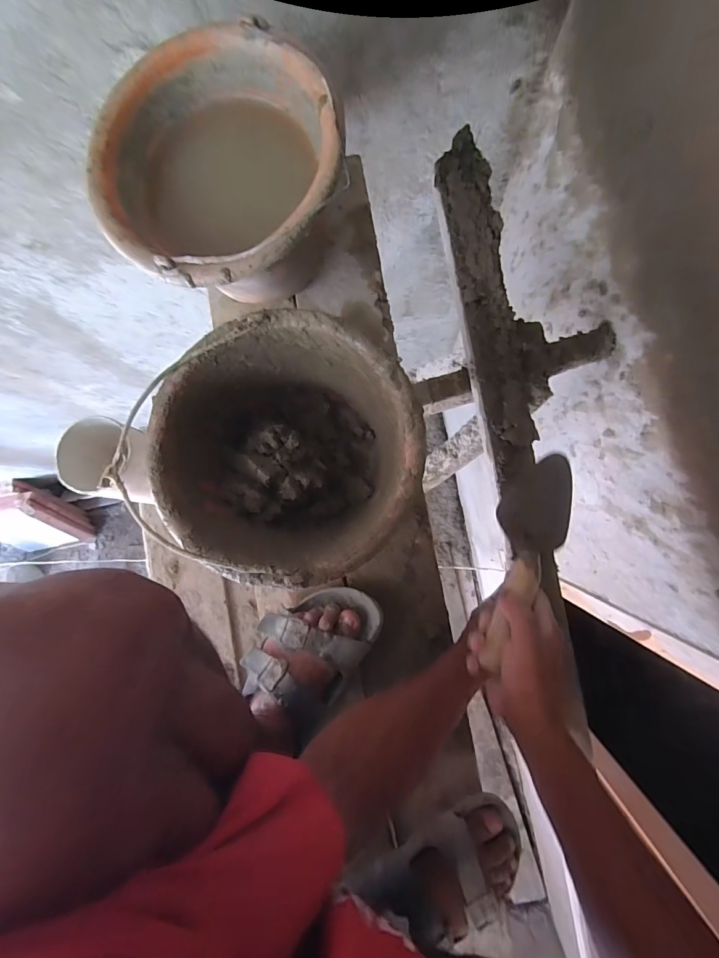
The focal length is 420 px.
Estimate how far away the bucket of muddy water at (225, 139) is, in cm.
45.6
